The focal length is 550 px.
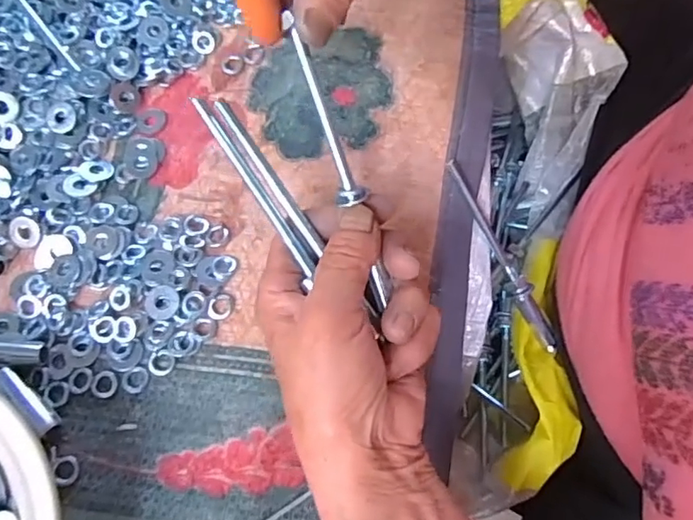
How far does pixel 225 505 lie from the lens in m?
0.255

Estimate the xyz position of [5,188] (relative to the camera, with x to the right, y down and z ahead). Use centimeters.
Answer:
(-19.7, -4.2, 31.3)

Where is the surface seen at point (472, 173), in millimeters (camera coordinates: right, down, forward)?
(79, -54, 343)

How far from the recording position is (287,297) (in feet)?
0.799

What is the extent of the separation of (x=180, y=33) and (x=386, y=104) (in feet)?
0.463

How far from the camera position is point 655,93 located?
1.411ft

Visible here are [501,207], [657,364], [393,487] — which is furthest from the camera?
[501,207]

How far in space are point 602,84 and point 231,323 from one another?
0.332m

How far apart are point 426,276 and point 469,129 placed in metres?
0.099

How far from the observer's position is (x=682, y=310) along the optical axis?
0.803ft

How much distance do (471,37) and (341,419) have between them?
0.258 m

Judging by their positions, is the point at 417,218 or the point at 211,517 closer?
the point at 211,517

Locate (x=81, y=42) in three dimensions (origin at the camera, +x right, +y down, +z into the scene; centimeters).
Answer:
(-16.3, -13.4, 33.4)

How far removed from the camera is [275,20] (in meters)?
0.236

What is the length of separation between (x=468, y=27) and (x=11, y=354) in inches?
12.86

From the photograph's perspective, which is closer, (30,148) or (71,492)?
(71,492)

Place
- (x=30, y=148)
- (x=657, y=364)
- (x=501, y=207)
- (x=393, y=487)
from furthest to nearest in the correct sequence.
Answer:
(x=501, y=207)
(x=30, y=148)
(x=657, y=364)
(x=393, y=487)

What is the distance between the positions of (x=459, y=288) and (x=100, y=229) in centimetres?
21.1

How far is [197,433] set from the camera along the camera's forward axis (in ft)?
0.880

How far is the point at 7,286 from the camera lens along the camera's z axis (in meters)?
0.299

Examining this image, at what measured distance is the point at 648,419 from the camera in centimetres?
24.7

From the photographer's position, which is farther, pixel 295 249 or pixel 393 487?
pixel 295 249

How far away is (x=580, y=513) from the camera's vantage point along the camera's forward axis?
0.317 metres
